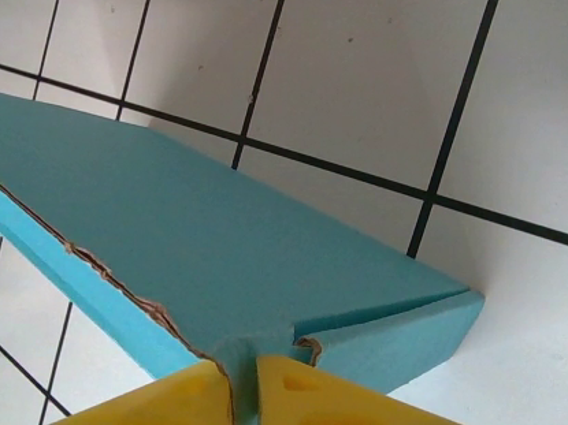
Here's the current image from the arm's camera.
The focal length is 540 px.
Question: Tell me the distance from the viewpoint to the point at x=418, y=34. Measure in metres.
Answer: That's 0.226 metres.

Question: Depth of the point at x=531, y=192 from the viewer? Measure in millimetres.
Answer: Depth: 202 millimetres.

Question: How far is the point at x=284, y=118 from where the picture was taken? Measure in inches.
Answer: The camera is 10.3 inches from the point at x=284, y=118.

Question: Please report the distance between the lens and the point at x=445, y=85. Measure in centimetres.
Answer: It's roughly 22.0 centimetres from the lens.

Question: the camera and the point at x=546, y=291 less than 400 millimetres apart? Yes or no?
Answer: Yes

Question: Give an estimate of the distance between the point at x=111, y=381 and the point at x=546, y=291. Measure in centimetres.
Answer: About 24.0 centimetres.

